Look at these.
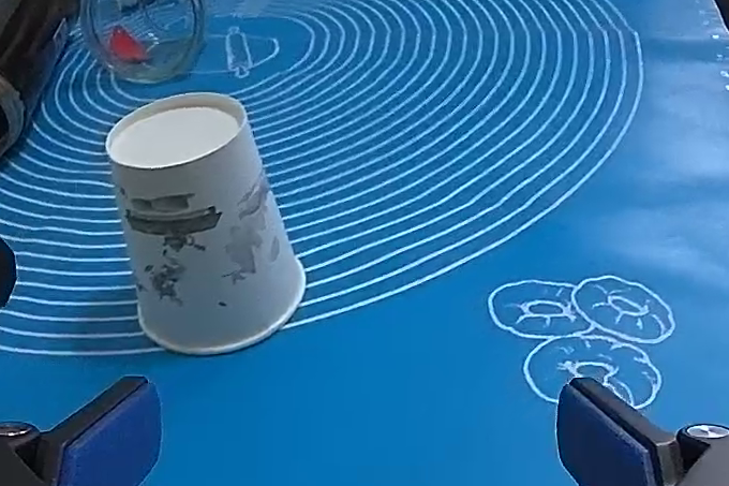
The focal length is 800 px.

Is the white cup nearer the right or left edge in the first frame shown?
left
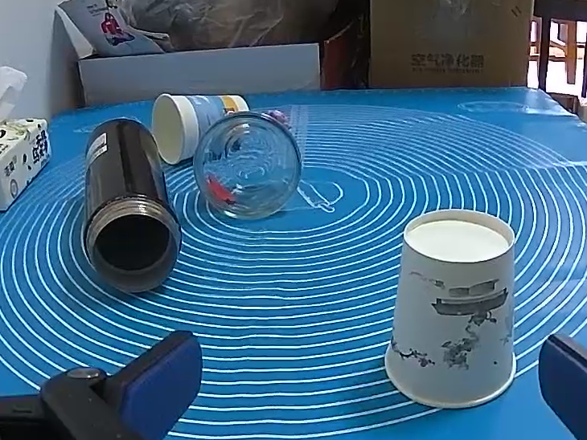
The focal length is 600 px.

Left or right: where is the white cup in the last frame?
right
